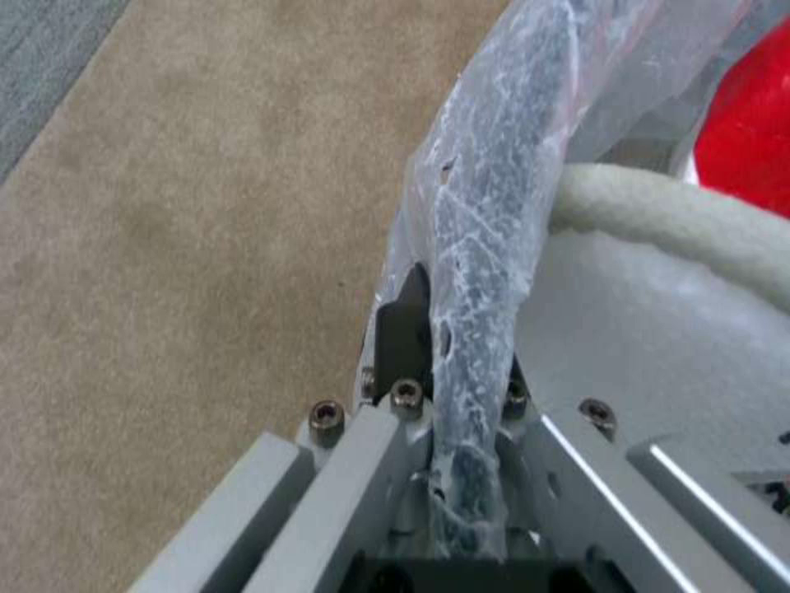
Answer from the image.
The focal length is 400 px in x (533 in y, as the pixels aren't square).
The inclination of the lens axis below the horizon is 63 degrees.
